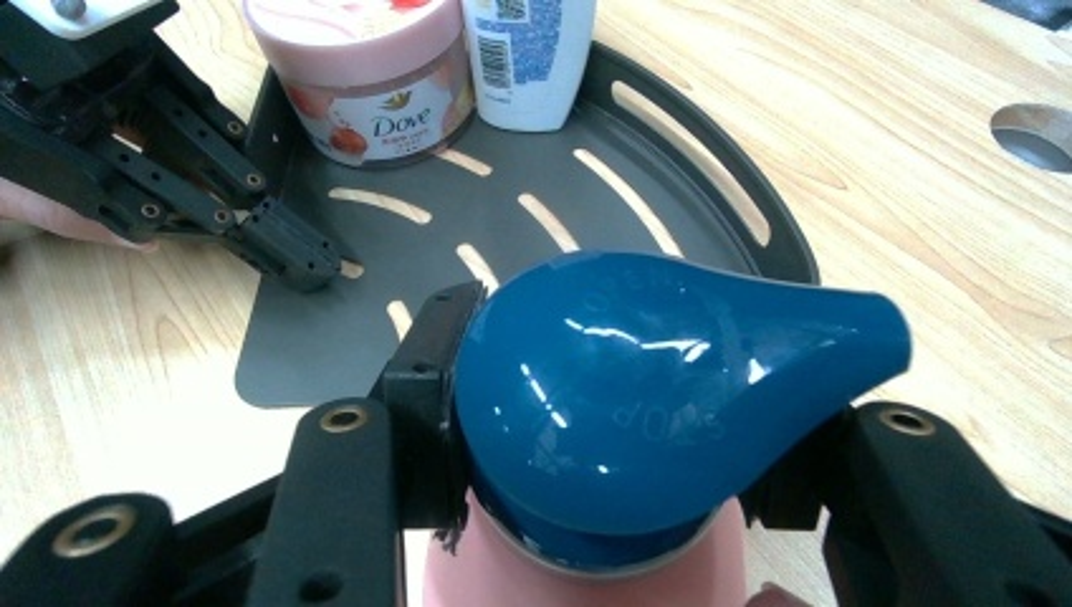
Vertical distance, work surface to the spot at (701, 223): 0.000 m.
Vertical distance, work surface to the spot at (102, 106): 0.087 m.
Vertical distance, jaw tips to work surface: 0.100 m.
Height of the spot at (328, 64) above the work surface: 0.065 m.
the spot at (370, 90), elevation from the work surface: 0.051 m.
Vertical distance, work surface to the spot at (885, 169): 0.000 m.
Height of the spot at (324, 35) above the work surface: 0.072 m.
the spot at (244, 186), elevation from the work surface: 0.049 m.
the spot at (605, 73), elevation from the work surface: 0.028 m.
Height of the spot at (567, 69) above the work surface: 0.040 m.
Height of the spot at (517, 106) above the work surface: 0.020 m.
